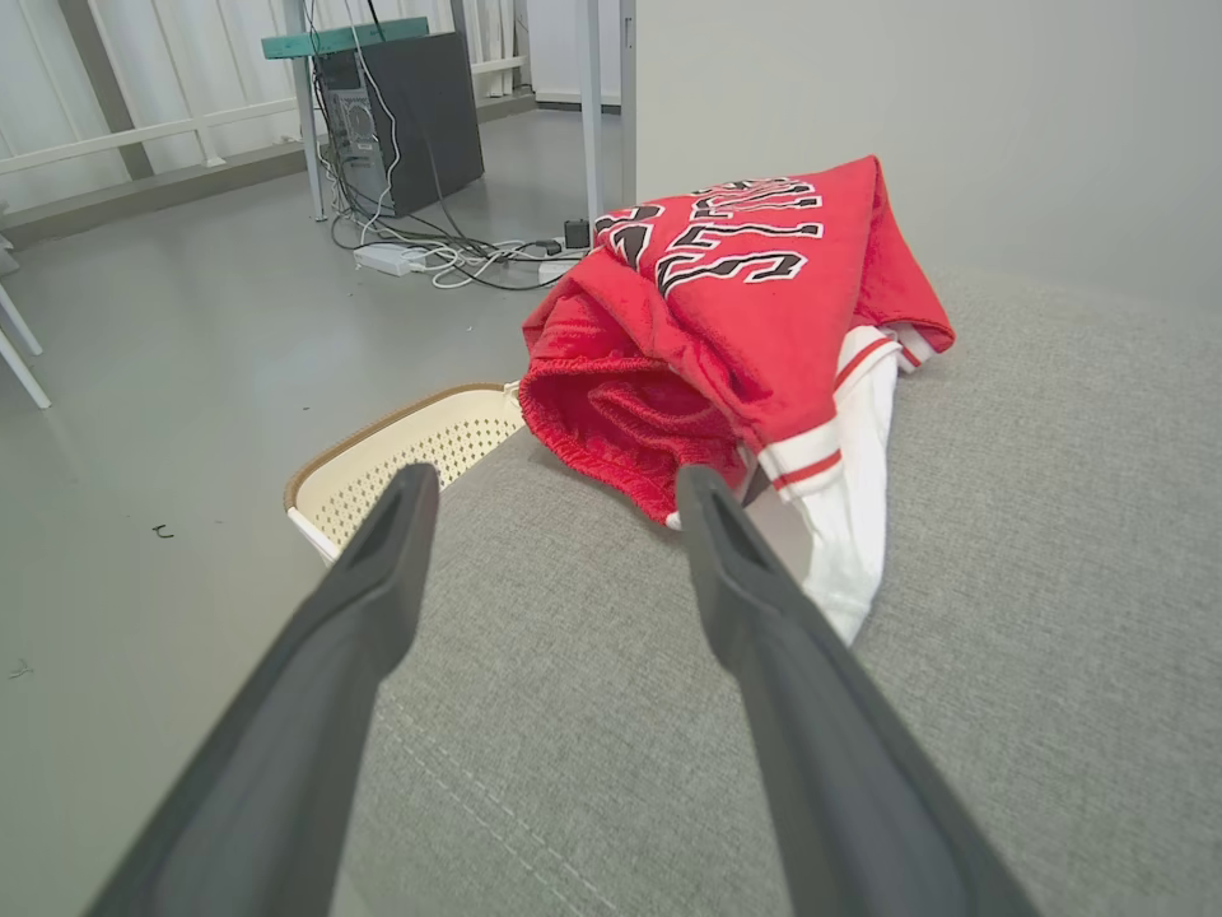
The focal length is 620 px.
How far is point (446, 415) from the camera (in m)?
0.81
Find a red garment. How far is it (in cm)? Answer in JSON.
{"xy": [694, 322], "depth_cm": 23.9}
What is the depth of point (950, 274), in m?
0.44
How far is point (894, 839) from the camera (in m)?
0.05
